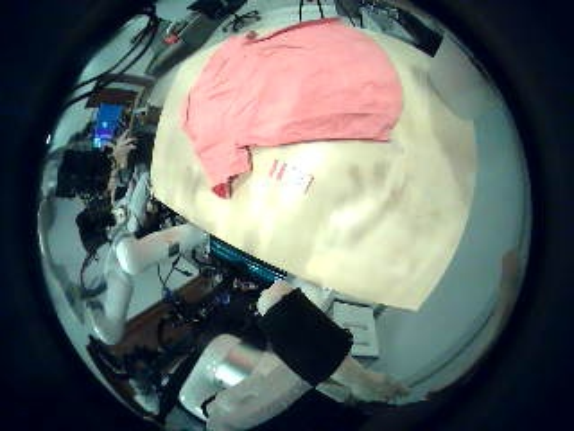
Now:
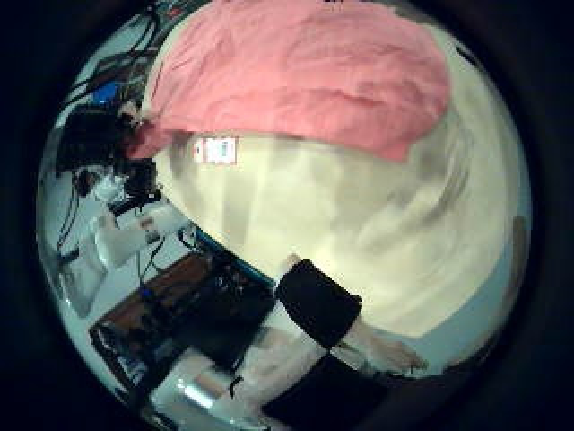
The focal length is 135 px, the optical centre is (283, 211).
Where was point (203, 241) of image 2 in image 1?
[215, 256]
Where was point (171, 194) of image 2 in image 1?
[191, 215]
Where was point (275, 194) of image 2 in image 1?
[284, 203]
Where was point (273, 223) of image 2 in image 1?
[283, 223]
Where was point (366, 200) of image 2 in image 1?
[337, 198]
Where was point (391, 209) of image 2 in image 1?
[352, 201]
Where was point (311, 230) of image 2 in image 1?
[308, 223]
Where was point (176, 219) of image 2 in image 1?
[195, 236]
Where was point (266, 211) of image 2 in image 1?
[278, 215]
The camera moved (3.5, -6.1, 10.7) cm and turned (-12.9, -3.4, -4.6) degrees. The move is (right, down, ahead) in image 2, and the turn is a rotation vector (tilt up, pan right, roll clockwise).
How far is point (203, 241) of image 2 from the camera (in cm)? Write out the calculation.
Match in image 1: (215, 256)
Lens distortion: too large to triangulate
Depth by eye ~ 42.9 cm
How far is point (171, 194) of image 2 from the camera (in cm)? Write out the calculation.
Match in image 1: (191, 215)
Lens distortion: too large to triangulate
Depth by eye ~ 33.2 cm
